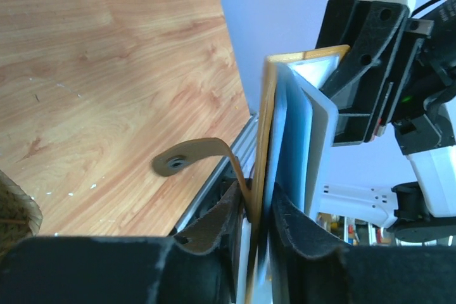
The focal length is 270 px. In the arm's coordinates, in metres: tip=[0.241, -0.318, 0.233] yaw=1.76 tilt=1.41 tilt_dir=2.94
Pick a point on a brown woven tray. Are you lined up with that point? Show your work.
Brown woven tray: pixel (14, 218)
Where the gripper would land if it went straight down: (15, 198)
Error right in the picture ≈ -0.016 m
Error up in the picture ≈ -0.017 m
Picture right, in the arm's axes = (cos(yaw), sin(yaw)) = (cos(1.76), sin(1.76)) = (-0.188, 0.982)
Picture up, in the arm's axes = (-sin(yaw), cos(yaw)) = (-0.982, -0.188)
Move = error right · picture right + error up · picture up = -0.016 · (-0.188, 0.982) + (-0.017) · (-0.982, -0.188) = (0.020, -0.013) m
Target = tip + move = (0.241, -0.318) + (0.020, -0.013) = (0.261, -0.331) m
Distance to move = √(0.020² + (-0.013)²) = 0.024 m
Lined up (within 0.02 m)? 0.024 ≥ 0.02, so no
